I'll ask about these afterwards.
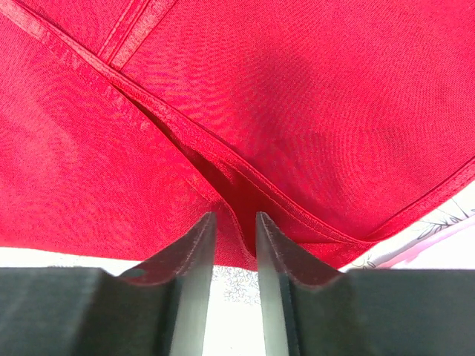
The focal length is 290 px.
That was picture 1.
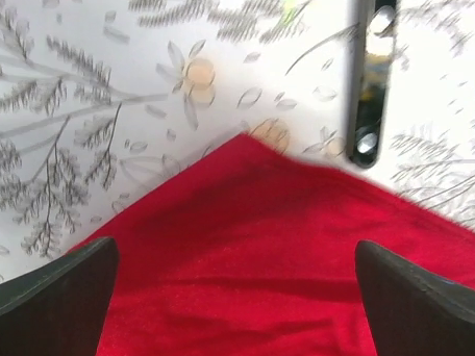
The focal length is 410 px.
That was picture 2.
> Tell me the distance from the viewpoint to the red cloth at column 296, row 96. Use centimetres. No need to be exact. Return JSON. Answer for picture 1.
{"value_cm": 14}
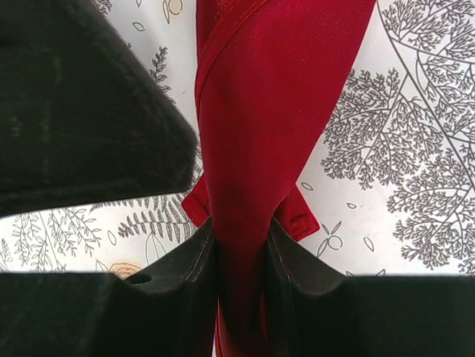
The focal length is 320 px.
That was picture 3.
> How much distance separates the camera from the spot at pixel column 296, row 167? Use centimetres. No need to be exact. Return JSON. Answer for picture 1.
{"value_cm": 15}
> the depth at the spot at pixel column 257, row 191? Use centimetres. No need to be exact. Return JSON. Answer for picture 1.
{"value_cm": 16}
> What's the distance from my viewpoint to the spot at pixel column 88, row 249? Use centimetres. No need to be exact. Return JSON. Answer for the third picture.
{"value_cm": 19}
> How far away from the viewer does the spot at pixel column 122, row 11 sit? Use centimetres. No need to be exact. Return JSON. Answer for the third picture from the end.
{"value_cm": 14}
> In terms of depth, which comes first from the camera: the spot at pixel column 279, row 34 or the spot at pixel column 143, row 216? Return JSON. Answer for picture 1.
{"value": "spot at pixel column 279, row 34"}
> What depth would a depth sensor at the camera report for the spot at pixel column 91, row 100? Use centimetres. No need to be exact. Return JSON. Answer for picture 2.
{"value_cm": 16}
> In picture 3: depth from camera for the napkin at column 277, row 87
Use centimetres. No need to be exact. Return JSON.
{"value_cm": 10}
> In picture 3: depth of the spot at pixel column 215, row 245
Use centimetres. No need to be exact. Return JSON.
{"value_cm": 11}
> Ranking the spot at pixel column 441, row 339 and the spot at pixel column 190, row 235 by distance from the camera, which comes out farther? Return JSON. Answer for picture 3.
{"value": "spot at pixel column 190, row 235"}
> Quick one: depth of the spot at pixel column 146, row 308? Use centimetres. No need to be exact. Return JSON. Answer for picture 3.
{"value_cm": 5}
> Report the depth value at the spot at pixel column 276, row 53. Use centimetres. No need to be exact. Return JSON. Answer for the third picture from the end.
{"value_cm": 14}
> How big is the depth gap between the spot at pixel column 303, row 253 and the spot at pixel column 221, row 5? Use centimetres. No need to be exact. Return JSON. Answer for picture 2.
{"value_cm": 4}
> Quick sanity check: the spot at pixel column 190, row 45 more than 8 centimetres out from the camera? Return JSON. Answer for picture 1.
{"value": true}
